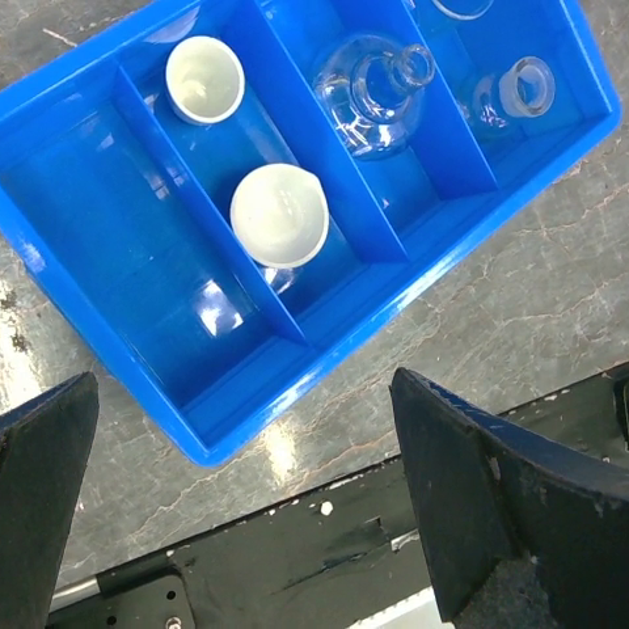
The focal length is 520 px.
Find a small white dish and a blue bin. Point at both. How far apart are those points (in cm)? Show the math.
Small white dish: at (278, 203), depth ≈ 32.6 cm
Blue bin: at (106, 190), depth ≈ 31.2 cm
Difference across the image ≈ 10.5 cm
Depth difference = 32.6 − 31.2 = 1.4 cm
Total distance = √(difference across the image² + depth difference²) = √(10.5² + 1.4²) = 10.6 cm
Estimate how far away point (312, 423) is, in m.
0.372
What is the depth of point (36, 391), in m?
0.313
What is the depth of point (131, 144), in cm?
31.3
